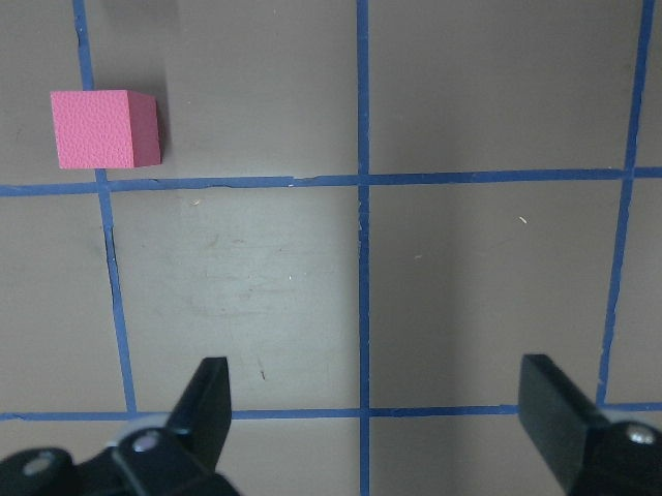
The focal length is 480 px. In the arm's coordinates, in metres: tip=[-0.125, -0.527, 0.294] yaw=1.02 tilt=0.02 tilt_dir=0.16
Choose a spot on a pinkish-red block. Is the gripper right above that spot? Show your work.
Pinkish-red block: at (107, 129)
Going straight down, the gripper lands at: (355, 219)
Error right in the picture ≈ -0.193 m
Error up in the picture ≈ 0.083 m
Picture right, in the arm's axes = (cos(yaw), sin(yaw)) = (cos(1.02), sin(1.02)) = (0.523, 0.852)
Picture up, in the arm's axes = (-sin(yaw), cos(yaw)) = (-0.852, 0.523)
Move = error right × picture right + error up × picture up = -0.193 × (0.523, 0.852) + 0.083 × (-0.852, 0.523) = (-0.172, -0.121) m
Goal = tip + move = (-0.125, -0.527) + (-0.172, -0.121) = (-0.297, -0.648) m
Distance to move = √((-0.172)² + (-0.121)²) = 0.210 m
Lined up (within 0.02 m)? 0.210 ≥ 0.02, so no
